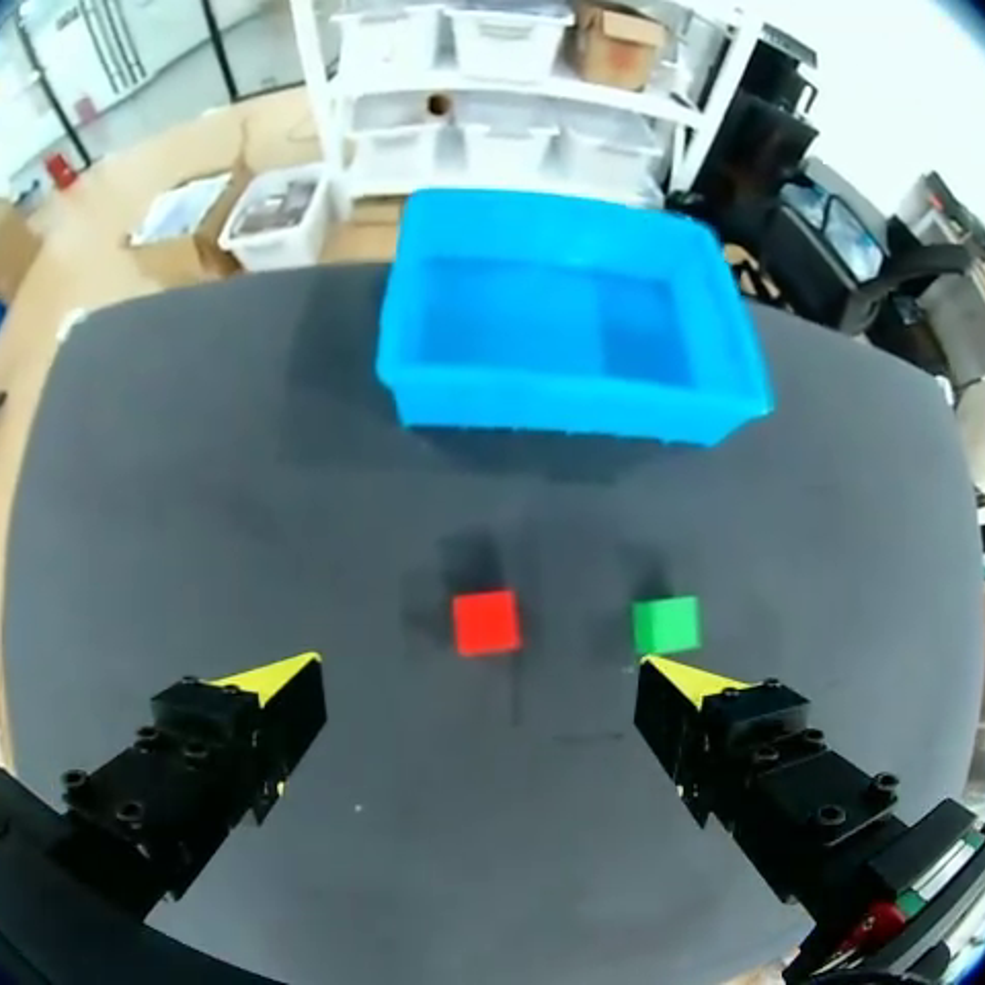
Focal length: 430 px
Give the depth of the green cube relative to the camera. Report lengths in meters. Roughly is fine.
Around 0.22 meters
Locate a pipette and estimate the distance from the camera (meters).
I can't tell, because I don't see any pipette.
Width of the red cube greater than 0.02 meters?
Yes
